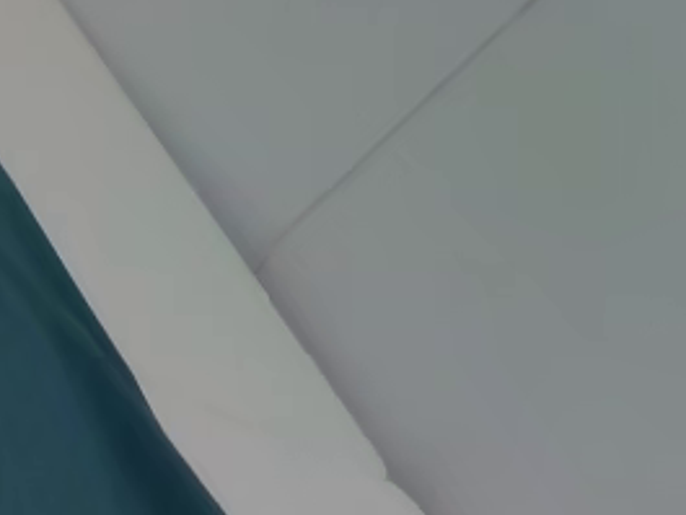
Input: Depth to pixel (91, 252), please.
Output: 31.3 inches
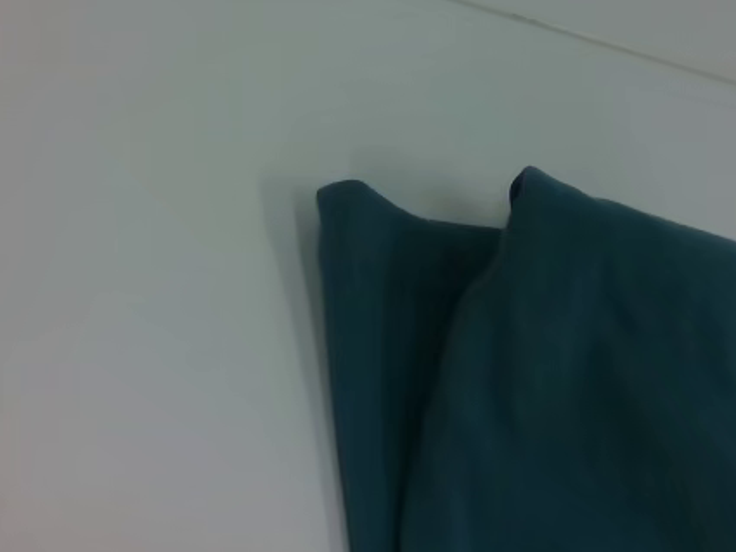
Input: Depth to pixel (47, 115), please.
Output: 9.5 inches
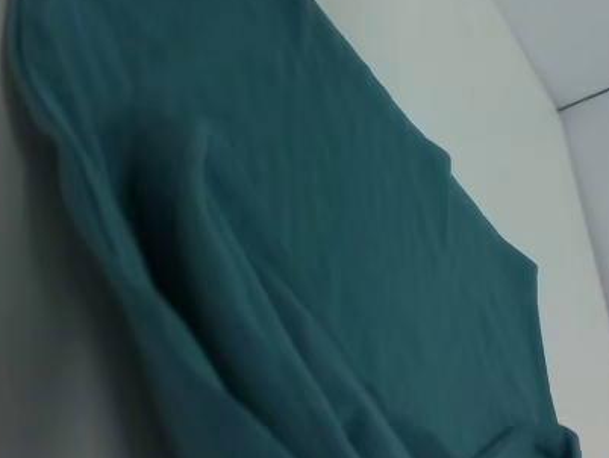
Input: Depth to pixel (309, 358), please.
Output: 14.5 inches
